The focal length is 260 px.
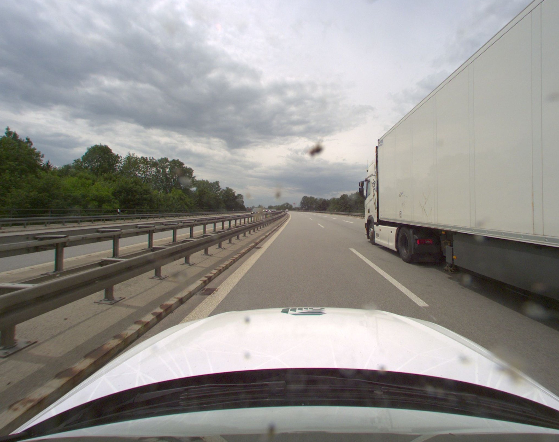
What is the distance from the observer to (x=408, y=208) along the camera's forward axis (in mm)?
6804

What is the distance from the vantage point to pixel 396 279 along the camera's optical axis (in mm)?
5449

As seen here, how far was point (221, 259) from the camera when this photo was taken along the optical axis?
7.81 metres

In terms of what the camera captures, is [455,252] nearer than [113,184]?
Yes

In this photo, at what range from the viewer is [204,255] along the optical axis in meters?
7.93

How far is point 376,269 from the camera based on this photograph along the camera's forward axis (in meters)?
6.47

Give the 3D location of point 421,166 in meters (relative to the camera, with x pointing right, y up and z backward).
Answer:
(3.37, 1.25, -5.96)

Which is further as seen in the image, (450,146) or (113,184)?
(113,184)

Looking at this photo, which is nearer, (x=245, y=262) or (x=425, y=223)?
(x=425, y=223)

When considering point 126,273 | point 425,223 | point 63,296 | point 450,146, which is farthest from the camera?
point 425,223

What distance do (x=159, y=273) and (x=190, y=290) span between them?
1.17m

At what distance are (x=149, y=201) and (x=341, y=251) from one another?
45257 mm

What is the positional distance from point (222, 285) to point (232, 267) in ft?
5.45

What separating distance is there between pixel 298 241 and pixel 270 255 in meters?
3.85

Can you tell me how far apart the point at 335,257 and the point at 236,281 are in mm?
3609

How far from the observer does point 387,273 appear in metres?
6.06

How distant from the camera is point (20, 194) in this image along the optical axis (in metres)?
33.6

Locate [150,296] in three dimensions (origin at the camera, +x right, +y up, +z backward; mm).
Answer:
(-2026, -1186, -4485)

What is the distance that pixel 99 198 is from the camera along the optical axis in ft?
133

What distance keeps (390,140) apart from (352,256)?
3822 millimetres

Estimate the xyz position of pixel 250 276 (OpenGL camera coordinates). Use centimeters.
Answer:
(-63, -126, -630)

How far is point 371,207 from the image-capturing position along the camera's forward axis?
36.0 feet

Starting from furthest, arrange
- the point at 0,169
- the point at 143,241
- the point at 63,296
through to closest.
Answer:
the point at 0,169 → the point at 143,241 → the point at 63,296
